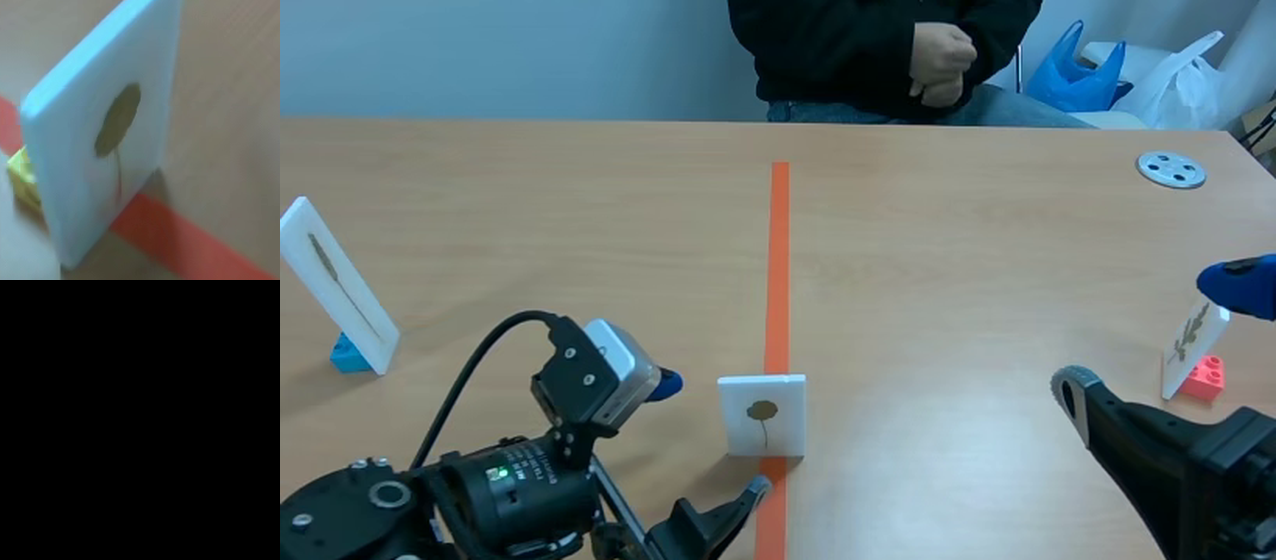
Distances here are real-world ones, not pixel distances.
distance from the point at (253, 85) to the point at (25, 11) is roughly 106 mm
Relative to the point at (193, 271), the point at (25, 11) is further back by 59 mm.
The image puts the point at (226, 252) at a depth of 161 mm.
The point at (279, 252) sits 163 mm from the camera.
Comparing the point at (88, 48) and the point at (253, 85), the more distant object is the point at (253, 85).
